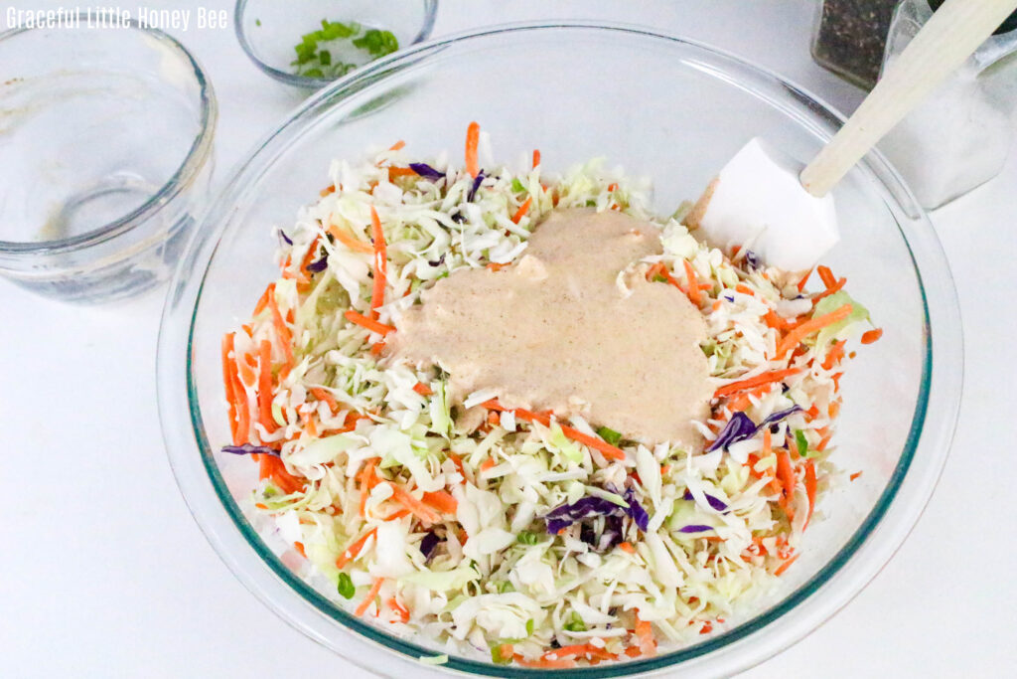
Measured side to side, is the spatula head at [765, 211] larger than 2 centimetres? Yes.
What's the overall length of the shredded carrot at [564, 429]? 5.0 centimetres.
Distance between the spatula head at [765, 211] and the creamy dressing at [570, 331] please 8.5 centimetres.
